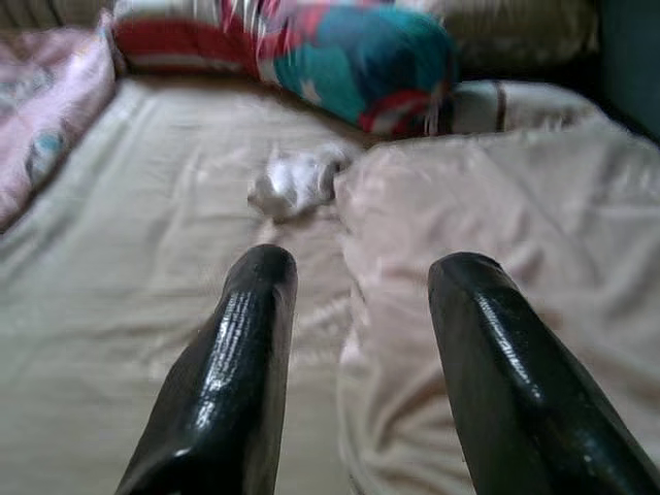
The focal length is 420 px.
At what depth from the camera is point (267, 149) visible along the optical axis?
735mm

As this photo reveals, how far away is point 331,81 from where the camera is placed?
2.322ft

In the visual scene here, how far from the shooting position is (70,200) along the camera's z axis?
2.118ft

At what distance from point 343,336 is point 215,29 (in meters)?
0.751

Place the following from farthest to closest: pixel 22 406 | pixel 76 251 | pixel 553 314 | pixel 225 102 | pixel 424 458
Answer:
pixel 225 102
pixel 76 251
pixel 22 406
pixel 553 314
pixel 424 458

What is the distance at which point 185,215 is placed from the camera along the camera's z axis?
0.618 meters

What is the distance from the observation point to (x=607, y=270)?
0.354m

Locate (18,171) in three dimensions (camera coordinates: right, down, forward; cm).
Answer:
(-50.1, -12.1, 64.3)

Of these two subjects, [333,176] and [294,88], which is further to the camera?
[294,88]

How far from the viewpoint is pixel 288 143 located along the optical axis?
74.2cm

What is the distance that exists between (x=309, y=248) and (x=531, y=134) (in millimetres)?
320

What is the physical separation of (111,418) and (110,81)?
79.4 cm

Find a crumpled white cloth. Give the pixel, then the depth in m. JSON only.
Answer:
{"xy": [295, 180], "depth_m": 0.646}

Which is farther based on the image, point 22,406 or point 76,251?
point 76,251

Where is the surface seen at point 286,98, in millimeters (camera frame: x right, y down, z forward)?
(-104, -314, 863)

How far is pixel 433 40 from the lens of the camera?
64.0 cm

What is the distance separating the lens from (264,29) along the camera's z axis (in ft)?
2.636

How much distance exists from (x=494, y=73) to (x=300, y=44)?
0.413 metres
